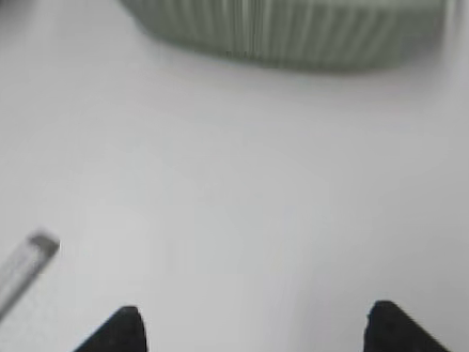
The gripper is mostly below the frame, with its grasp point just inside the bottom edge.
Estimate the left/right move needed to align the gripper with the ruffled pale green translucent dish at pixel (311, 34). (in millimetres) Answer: right: 33 millimetres
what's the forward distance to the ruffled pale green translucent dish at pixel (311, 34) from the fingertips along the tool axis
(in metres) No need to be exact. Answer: 0.21 metres
